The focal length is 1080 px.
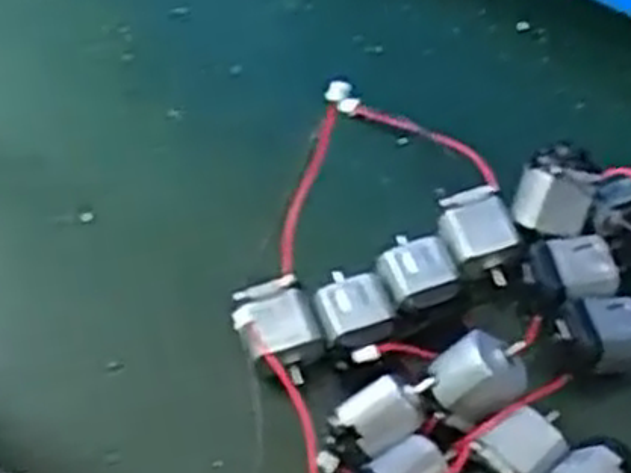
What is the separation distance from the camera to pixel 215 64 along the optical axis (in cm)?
34.1

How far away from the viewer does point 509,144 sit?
0.318 m

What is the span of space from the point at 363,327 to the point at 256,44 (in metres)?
0.111

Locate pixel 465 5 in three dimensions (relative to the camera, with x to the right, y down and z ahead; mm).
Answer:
(47, -72, 343)

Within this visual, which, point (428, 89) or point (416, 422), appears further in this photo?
point (428, 89)

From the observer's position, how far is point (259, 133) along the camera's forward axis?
322mm

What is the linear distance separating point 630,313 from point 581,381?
0.88 inches

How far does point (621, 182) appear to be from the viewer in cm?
28.7

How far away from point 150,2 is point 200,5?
0.016 metres

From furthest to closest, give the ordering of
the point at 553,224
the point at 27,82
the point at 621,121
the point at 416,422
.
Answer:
1. the point at 27,82
2. the point at 621,121
3. the point at 553,224
4. the point at 416,422

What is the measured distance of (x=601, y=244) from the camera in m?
0.282

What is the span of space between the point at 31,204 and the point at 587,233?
159mm

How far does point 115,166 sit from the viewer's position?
0.328 m

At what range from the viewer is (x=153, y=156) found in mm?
327

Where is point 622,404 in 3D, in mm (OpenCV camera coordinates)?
(81, 44, 275)

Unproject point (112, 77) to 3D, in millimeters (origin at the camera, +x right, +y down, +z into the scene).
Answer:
(-61, -48, 346)

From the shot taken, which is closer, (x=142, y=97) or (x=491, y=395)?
(x=491, y=395)

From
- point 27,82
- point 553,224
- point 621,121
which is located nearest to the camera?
point 553,224

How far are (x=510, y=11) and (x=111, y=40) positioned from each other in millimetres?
124

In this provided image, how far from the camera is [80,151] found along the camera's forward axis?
1.092ft

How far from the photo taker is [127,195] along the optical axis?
12.66 inches

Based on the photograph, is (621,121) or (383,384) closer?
(383,384)
